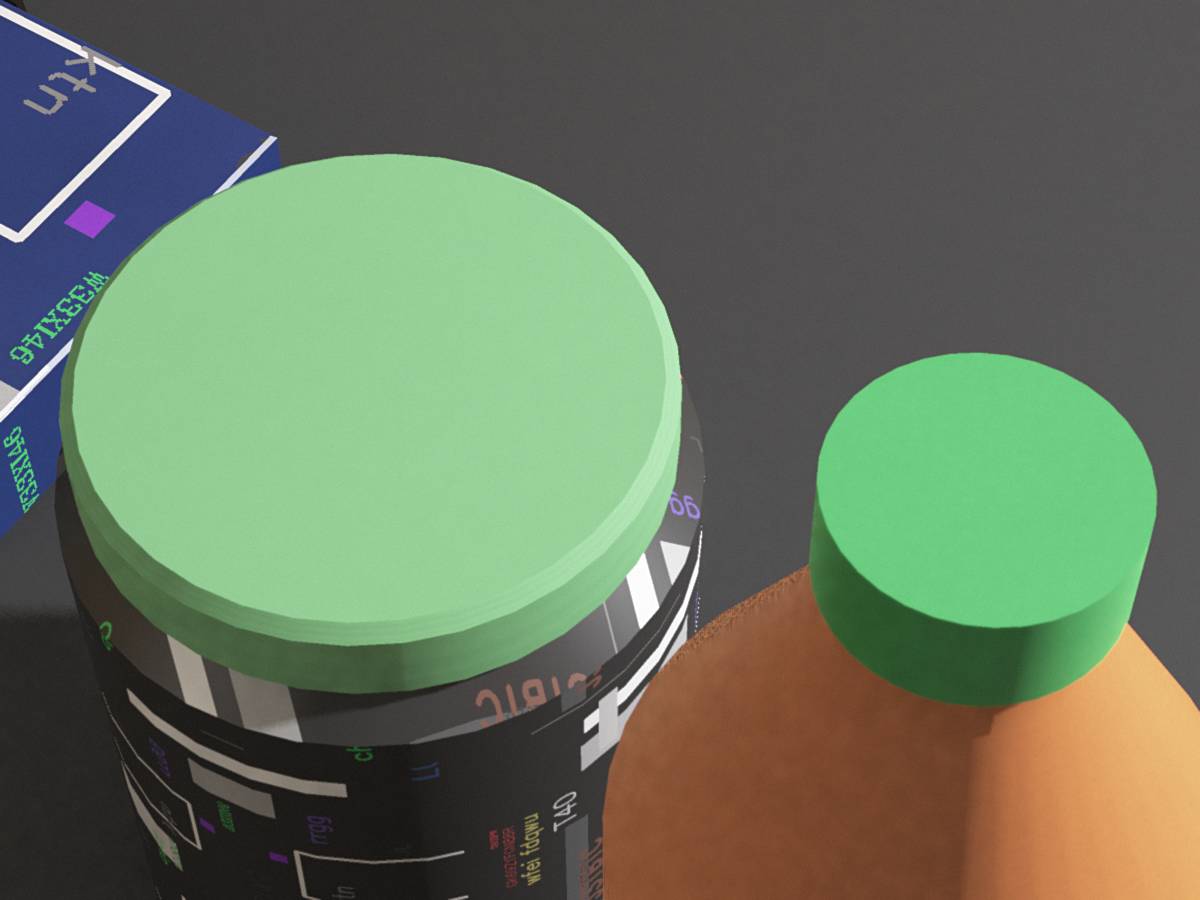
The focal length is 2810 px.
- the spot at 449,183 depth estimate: 381 millimetres
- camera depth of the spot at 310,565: 344 millimetres
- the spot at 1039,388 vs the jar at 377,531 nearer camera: The spot at 1039,388
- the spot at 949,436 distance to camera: 252 millimetres
